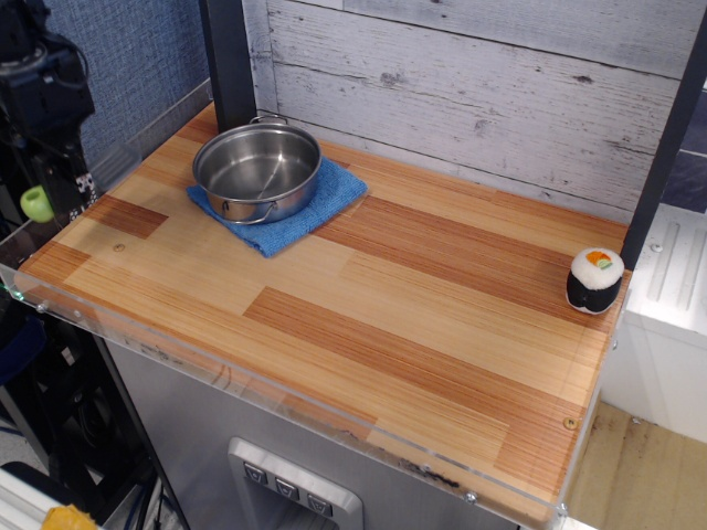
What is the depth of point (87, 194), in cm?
46.7
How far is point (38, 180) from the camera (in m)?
0.47
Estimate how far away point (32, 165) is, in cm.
46.3
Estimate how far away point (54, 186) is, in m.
0.44
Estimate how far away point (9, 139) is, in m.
0.45
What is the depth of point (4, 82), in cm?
40.1
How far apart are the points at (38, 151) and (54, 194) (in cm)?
3.3
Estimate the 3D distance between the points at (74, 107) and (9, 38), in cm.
5.9
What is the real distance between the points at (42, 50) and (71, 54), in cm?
1.6
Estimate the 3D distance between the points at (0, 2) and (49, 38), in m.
0.05
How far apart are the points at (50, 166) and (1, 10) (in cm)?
9.6
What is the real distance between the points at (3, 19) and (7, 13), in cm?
0.4
